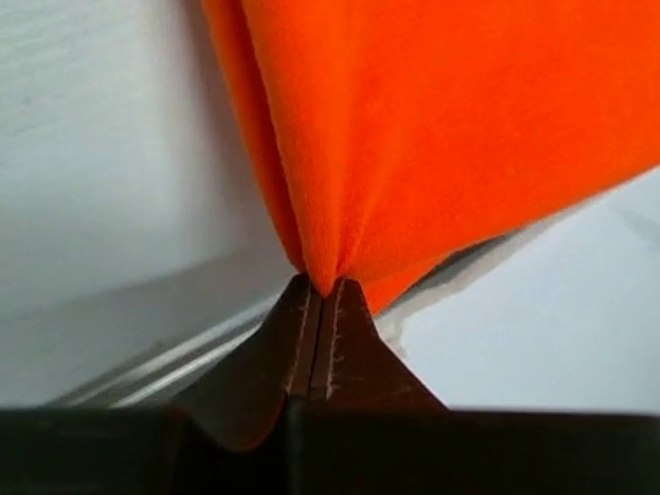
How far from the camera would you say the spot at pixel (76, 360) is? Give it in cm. Looks like 14.7 centimetres.
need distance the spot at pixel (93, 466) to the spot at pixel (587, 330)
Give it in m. My estimate is 0.332 metres.
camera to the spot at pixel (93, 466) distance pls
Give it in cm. 3.4 centimetres or so.
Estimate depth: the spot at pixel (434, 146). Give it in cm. 15.7 centimetres or so.
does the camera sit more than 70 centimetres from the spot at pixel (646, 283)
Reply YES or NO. NO
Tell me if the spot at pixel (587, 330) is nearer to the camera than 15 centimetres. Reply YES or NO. NO
